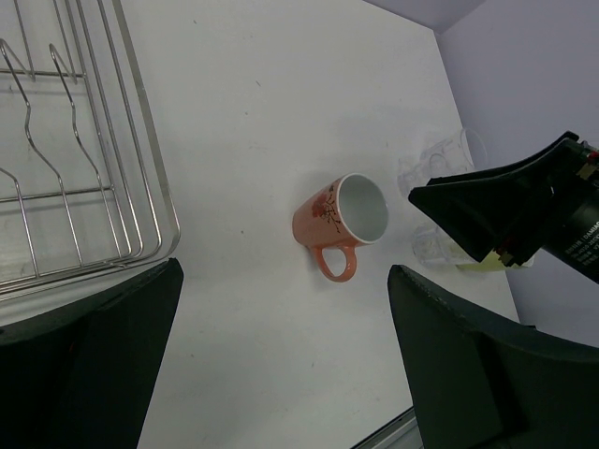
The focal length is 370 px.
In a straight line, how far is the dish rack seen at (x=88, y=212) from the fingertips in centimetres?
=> 26.3
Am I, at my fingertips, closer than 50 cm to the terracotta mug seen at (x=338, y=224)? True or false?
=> true
